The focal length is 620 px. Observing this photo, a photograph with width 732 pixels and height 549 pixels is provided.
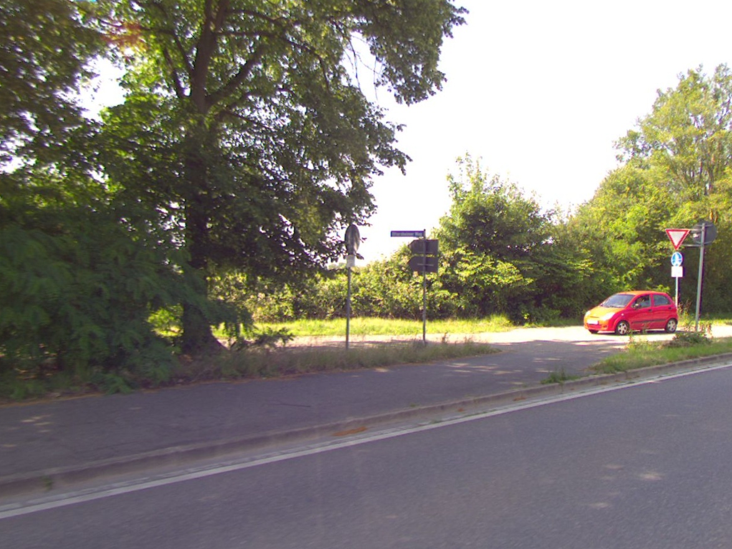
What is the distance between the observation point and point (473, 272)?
84.2 ft

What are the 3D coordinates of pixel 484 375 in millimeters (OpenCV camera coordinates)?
(1905, 1567, 9942)

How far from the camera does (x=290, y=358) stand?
10516mm

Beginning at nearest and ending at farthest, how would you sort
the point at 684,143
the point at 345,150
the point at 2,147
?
the point at 2,147 < the point at 345,150 < the point at 684,143

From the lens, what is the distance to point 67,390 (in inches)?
296

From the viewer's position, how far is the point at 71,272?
8.59 metres

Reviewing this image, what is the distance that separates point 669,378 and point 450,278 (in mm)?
16182

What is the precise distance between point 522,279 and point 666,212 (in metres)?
11.3

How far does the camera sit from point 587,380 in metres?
9.68

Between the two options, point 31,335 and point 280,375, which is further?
point 280,375

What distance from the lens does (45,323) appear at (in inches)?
303

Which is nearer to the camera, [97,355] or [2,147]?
[97,355]

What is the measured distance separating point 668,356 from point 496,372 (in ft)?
13.9

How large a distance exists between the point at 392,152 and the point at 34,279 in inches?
299

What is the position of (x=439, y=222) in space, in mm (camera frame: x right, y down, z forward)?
(3260, -2206, 27352)

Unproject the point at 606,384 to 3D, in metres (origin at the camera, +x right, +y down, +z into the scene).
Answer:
(3.82, 1.67, 9.81)

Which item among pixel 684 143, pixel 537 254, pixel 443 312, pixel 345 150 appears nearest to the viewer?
pixel 345 150

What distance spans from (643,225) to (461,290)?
38.7 feet

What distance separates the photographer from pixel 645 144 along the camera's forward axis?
3676 cm

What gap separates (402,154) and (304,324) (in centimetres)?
1037

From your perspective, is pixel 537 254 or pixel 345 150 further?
pixel 537 254

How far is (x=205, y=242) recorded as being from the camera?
1239 centimetres

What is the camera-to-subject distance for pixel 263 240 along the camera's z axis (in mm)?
11548
